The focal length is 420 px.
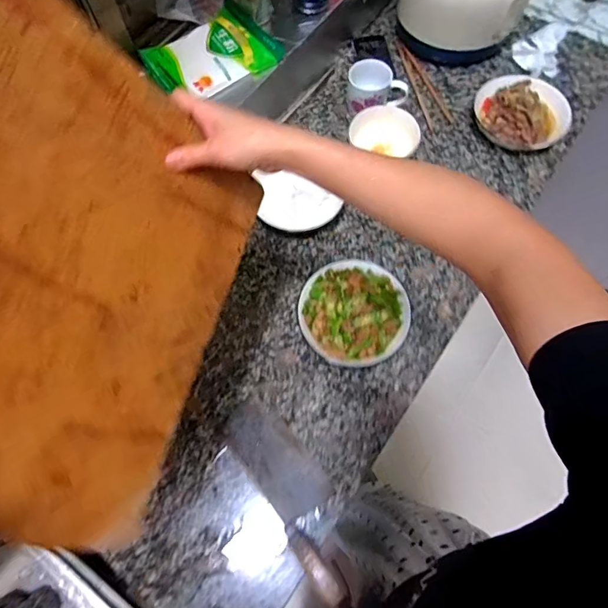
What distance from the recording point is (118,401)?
37.0 cm

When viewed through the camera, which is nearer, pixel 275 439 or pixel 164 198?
pixel 164 198

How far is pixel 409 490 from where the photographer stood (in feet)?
4.435

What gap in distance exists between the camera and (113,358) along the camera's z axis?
1.196 feet

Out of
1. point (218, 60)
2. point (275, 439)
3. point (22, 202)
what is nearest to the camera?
point (22, 202)

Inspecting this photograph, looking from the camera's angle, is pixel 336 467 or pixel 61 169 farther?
pixel 336 467

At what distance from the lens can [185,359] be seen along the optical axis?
0.421 metres

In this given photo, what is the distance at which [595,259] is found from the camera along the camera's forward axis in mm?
1433

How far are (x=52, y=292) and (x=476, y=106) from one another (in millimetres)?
817

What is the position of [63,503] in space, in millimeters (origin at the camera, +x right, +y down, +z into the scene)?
(-199, 165, 341)

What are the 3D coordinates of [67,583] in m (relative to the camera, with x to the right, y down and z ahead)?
(-0.319, 0.377, 0.557)

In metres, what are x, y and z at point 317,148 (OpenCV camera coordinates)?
(0.010, -0.131, 0.354)

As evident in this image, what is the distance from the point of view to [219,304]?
448 millimetres

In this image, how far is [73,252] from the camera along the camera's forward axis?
0.328 metres

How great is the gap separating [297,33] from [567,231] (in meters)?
1.133

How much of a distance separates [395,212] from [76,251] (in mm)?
261

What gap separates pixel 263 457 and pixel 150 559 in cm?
19.8

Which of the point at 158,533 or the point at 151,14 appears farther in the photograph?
the point at 151,14

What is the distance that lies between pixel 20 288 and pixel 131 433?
0.538 ft

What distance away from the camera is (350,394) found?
649 mm

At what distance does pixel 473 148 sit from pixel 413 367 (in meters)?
0.449

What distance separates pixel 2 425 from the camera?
11.92 inches

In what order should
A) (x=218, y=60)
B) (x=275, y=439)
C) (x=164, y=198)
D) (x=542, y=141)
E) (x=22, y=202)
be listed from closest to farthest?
1. (x=22, y=202)
2. (x=164, y=198)
3. (x=275, y=439)
4. (x=218, y=60)
5. (x=542, y=141)
